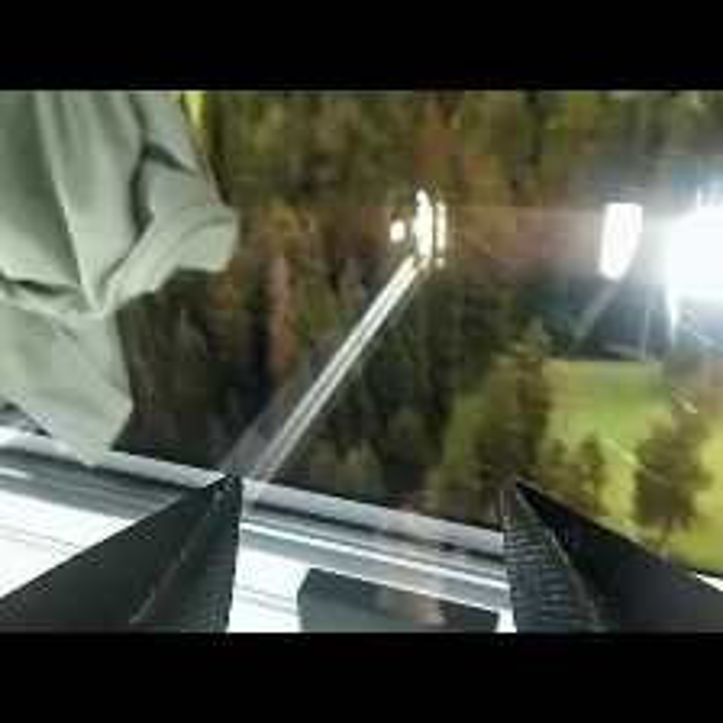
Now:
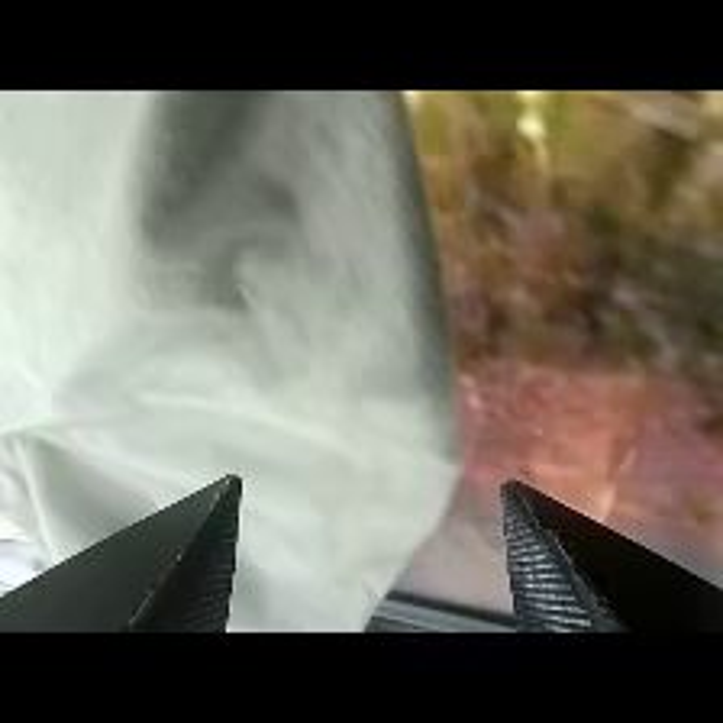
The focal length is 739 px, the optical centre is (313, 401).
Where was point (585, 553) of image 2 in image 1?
on the gripper
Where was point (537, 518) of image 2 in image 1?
on the gripper
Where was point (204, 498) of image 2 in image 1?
on the gripper
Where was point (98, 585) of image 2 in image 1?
on the gripper
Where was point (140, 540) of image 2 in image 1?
on the gripper
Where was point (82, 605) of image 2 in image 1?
on the gripper
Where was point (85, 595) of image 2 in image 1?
on the gripper
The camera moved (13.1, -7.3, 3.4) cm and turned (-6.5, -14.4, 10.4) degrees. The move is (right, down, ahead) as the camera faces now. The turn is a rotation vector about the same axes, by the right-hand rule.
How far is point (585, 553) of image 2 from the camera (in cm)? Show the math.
Match in image 1: it moves with the camera, so can't triangulate
Depth ≈ 13.5 cm
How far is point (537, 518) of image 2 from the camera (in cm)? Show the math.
Match in image 1: it moves with the camera, so can't triangulate
Depth ≈ 14.9 cm
